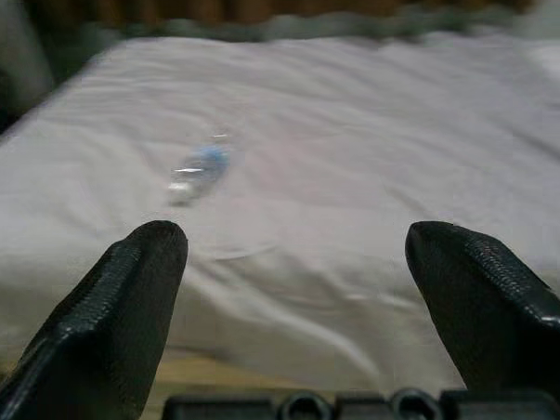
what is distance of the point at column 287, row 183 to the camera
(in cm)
Depth: 62.3 centimetres.
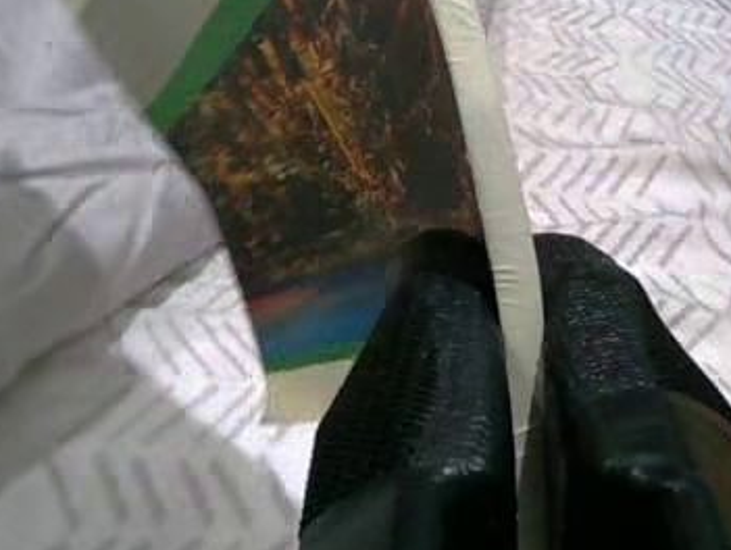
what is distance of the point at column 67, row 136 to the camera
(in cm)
Depth: 40.7 centimetres.
